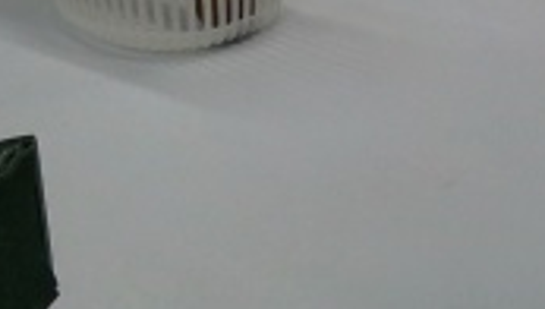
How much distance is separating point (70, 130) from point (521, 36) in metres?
0.211

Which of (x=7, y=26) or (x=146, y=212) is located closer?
(x=146, y=212)

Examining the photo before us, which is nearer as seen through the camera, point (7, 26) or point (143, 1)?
point (143, 1)

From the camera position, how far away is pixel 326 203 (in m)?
0.232

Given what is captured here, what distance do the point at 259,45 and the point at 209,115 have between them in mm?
63

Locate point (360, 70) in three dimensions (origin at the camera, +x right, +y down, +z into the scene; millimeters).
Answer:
(40, -37, 303)

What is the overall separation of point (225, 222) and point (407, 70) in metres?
0.121

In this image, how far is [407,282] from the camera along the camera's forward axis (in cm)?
20.2

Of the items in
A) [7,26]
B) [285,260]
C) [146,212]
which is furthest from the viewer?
[7,26]

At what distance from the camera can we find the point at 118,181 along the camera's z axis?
0.248 metres

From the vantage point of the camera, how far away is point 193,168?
25.2 cm

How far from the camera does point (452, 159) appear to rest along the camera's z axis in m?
0.249

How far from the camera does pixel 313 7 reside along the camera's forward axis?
360mm

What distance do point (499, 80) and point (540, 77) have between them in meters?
0.018

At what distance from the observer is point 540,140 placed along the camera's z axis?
255 millimetres

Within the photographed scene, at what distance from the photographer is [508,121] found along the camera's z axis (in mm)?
265

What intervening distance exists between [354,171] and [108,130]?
100mm

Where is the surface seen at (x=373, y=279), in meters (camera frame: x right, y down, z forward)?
(0.030, 0.037, 0.204)

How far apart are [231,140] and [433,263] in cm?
9.5

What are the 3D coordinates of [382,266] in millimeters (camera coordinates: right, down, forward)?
(34, 34, 208)

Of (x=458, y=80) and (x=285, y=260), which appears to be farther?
(x=458, y=80)

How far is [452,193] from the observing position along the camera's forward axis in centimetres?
23.3

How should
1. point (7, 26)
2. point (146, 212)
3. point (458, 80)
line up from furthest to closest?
1. point (7, 26)
2. point (458, 80)
3. point (146, 212)
